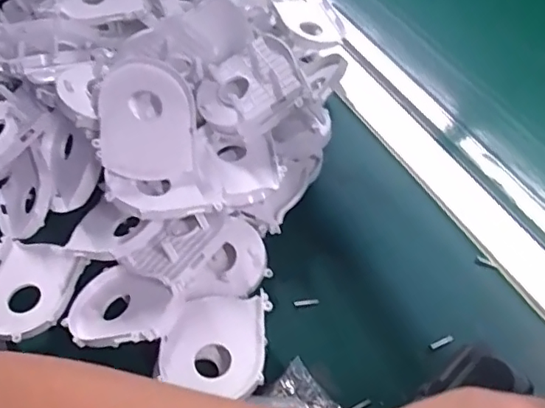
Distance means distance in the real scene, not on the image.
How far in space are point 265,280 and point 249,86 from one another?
14.7 centimetres

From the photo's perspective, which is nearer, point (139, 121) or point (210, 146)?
point (139, 121)

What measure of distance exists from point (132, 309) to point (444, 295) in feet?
0.738

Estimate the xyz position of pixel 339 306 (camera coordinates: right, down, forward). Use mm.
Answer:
(49, 75, 408)

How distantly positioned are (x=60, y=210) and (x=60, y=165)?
37mm

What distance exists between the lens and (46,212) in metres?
0.417

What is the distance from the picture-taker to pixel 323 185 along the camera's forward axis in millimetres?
448

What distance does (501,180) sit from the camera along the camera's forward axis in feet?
1.580

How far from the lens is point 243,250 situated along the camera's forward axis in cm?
40.2

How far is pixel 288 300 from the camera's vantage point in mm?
413

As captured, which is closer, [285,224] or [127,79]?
[127,79]

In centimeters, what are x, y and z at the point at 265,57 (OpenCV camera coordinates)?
(-0.5, -11.4, 43.3)

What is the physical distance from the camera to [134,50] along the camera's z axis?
40.5 centimetres

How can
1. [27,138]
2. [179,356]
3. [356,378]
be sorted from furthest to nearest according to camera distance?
[27,138] → [356,378] → [179,356]

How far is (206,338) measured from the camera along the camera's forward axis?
0.364 meters

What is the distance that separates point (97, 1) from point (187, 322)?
0.304m

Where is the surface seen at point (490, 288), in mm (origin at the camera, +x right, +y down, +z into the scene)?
(162, 63, 420)

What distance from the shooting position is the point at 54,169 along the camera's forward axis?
42.6cm

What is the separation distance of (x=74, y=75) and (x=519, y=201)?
36.8cm

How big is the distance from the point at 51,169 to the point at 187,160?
120mm

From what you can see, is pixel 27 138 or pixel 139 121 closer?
pixel 139 121

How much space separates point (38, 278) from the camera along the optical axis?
40.3cm

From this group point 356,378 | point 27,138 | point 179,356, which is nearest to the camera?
point 179,356
